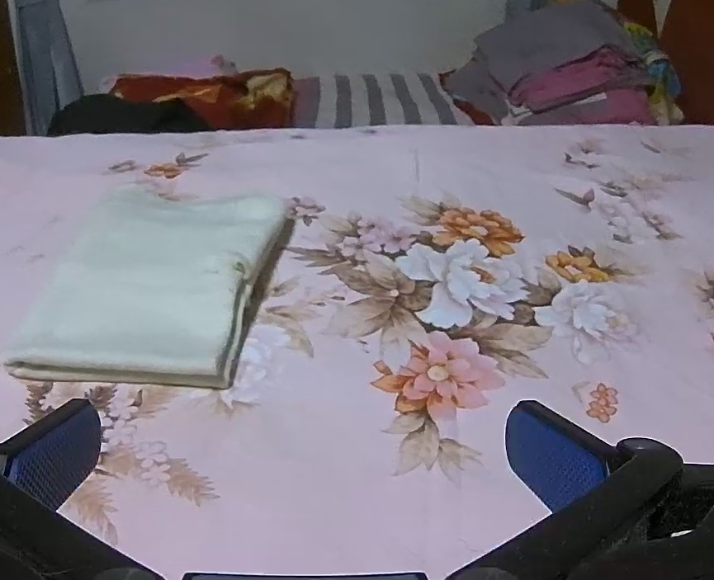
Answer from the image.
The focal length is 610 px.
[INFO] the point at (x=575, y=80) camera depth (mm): 1587
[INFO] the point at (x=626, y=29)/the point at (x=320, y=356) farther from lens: point at (x=626, y=29)
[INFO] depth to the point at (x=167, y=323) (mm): 451
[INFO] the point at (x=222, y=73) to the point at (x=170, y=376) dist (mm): 1922
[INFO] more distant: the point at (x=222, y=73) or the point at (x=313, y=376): point at (x=222, y=73)
